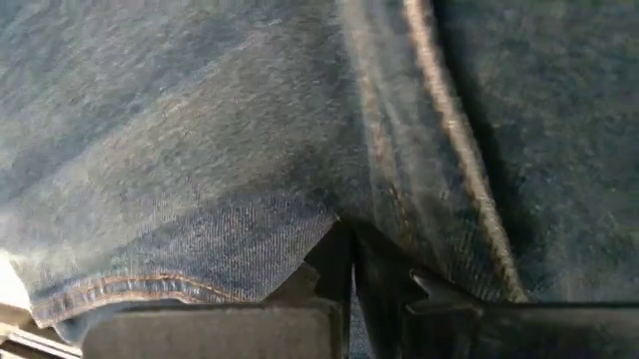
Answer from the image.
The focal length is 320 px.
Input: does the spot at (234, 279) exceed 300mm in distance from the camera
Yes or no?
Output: No
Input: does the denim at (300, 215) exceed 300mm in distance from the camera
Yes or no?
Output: No
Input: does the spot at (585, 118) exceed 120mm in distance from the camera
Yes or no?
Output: No
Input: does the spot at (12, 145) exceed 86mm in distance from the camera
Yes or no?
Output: Yes
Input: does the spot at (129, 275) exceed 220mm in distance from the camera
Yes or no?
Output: No
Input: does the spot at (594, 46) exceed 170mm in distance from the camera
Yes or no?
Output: No
